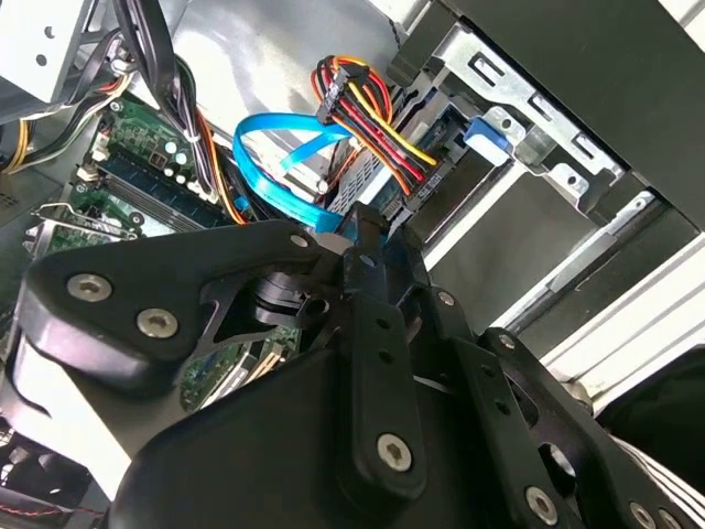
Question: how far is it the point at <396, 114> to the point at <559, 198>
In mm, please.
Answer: approximately 95 mm

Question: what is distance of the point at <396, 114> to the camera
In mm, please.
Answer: approximately 226 mm

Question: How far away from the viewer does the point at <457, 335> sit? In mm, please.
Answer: approximately 111 mm

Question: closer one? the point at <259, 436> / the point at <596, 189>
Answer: the point at <259, 436>

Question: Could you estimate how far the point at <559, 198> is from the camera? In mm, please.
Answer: approximately 225 mm

